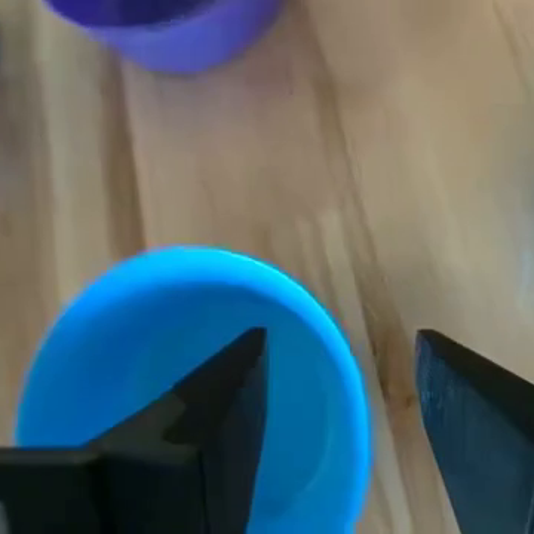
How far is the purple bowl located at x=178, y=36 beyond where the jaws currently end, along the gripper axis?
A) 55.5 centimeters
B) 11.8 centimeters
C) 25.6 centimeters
B

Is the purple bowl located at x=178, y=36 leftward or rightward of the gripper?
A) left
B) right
A

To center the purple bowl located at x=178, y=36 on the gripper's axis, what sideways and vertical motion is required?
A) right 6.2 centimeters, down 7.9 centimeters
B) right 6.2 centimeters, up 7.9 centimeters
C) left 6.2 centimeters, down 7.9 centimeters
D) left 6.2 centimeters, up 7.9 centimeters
D

